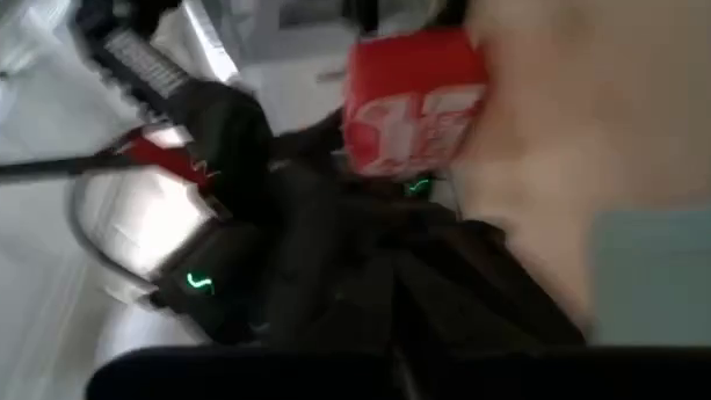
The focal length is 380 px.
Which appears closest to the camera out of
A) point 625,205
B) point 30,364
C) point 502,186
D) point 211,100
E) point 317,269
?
point 317,269

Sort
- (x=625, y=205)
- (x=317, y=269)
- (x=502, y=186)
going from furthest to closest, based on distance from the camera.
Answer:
(x=502, y=186) → (x=625, y=205) → (x=317, y=269)

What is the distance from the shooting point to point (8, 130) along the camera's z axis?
2116mm

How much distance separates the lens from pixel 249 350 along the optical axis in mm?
35

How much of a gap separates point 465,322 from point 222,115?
0.749 feet

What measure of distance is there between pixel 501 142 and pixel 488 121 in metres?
0.028

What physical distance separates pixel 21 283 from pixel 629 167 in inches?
109.76

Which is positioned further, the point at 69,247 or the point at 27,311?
the point at 69,247

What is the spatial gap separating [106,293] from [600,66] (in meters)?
3.082

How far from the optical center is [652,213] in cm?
16.9

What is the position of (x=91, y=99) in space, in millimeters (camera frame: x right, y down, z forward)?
(-1926, -735, 2708)

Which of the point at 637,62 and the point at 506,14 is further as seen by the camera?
the point at 506,14

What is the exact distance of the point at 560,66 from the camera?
217 millimetres

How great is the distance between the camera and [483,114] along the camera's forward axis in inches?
13.65

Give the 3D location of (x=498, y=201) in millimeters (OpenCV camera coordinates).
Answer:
(131, 1, 345)

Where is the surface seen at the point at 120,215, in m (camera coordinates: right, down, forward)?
(-1.819, 0.116, 2.879)

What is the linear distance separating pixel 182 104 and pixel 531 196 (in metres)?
0.260

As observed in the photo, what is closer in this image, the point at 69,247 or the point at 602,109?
the point at 602,109

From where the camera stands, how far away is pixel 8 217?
2.087 m

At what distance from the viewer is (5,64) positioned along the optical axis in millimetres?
2100

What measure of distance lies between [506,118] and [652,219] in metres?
0.149

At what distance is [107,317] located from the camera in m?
2.524

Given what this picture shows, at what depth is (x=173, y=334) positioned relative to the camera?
7.983ft
